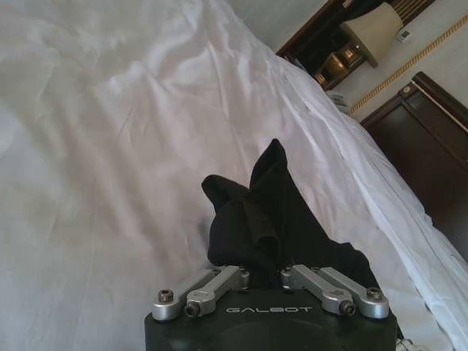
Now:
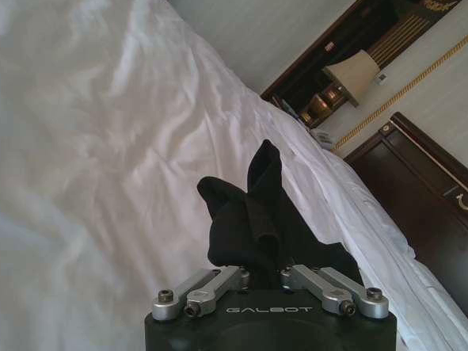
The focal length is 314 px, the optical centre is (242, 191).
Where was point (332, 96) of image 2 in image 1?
[350, 55]
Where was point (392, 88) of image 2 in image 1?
[415, 46]
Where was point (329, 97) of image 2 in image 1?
[345, 56]
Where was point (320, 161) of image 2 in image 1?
[336, 117]
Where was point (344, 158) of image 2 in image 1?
[361, 122]
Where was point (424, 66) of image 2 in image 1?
[454, 20]
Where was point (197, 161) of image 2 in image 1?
[197, 86]
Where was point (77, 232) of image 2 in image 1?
[8, 126]
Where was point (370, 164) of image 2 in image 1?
[387, 128]
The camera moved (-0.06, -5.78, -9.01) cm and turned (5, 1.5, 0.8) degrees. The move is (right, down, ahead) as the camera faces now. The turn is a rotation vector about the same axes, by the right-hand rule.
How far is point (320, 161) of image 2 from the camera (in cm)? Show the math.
Match in image 1: (336, 117)
Lens distortion: small
With the camera's turn undone = (336, 117) rotated by (-5, -1.5, -0.8) degrees = (325, 145)
Parallax in y = 145 − 161 = -16 px
Pixels from centre = 145 − 191 = -46 px
Depth = (focal length × move down − pixels from centre × move ahead) / parallax = (314 × (-5.78) − (-46) × (-9.01)) / (-16) = (-1814.92 − 414.46) / (-16) = -2229.38 / (-16) = 139.3 cm
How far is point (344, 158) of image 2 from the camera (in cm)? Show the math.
Match in image 1: (361, 122)
Lens distortion: small
With the camera's turn undone = (361, 122) rotated by (-5, -1.5, -0.8) degrees = (349, 149)
Parallax in y = 149 − 158 = -9 px, too small to triangulate
Depth ≈ 247.9 cm
